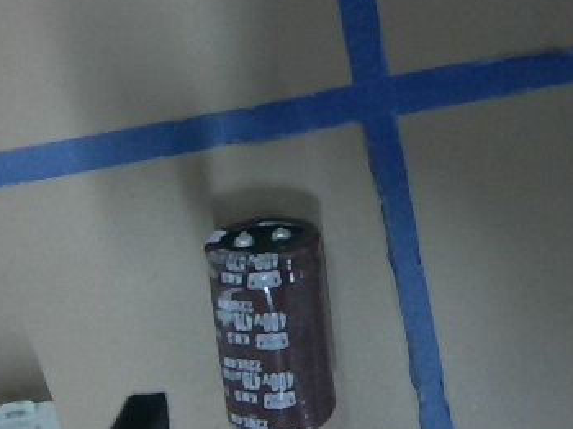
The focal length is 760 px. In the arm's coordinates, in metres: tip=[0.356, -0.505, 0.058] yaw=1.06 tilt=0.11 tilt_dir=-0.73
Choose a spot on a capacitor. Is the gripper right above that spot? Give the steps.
Capacitor: at (270, 326)
Going straight down, the gripper lands at: (383, 296)
Offset right in the image ≈ -0.030 m
Offset up in the image ≈ 0.004 m
Image right, in the arm's axes = (cos(yaw), sin(yaw)) = (cos(1.06), sin(1.06)) = (0.489, 0.872)
Image up, in the arm's axes = (-sin(yaw), cos(yaw)) = (-0.872, 0.489)
Move = offset right × image right + offset up × image up = -0.030 × (0.489, 0.872) + 0.004 × (-0.872, 0.489) = (-0.018, -0.024) m
Target = tip + move = (0.356, -0.505) + (-0.018, -0.024) = (0.338, -0.529) m
Distance to move = √((-0.018)² + (-0.024)²) = 0.030 m
Lined up (within 0.02 m)? 0.030 ≥ 0.02, so no
